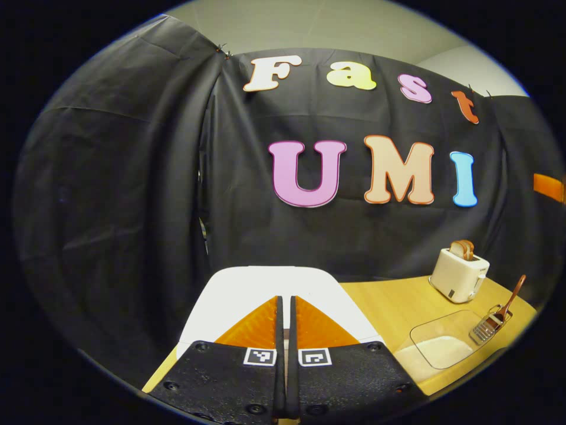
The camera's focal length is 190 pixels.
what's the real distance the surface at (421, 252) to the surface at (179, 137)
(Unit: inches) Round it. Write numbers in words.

forty-four inches

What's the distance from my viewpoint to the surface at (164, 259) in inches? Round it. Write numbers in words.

twenty-two inches

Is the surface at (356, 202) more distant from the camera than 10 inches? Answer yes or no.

yes

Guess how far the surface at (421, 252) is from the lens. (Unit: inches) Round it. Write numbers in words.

twenty-five inches

